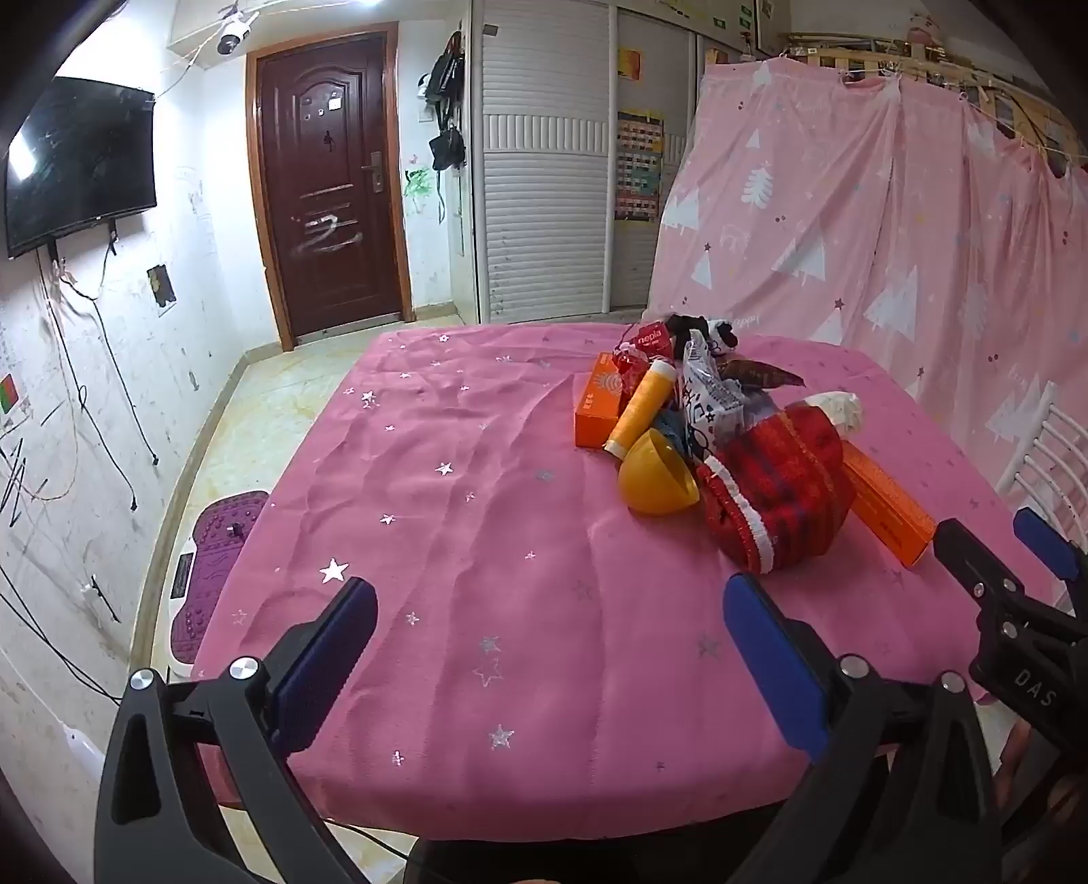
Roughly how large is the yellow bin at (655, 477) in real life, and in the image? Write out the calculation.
Actual size ≈ 3.7 cm
Edges: (633, 445), (672, 512)
Size in pixels = √((672 − 633)² + (512 − 445)²) = 78 px
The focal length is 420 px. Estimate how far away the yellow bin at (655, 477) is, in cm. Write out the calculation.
Distance from the camera = focal length × actual size / size in pixels = 420 × 3.7 / 78 = 19.9 cm
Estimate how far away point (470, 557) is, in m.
0.184
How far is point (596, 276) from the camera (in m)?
2.196
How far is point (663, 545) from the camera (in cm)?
19.0
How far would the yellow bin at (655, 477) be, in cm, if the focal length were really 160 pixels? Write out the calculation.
Distance from the camera = focal length × actual size / size in pixels = 160 × 3.7 / 78 = 7.6 cm
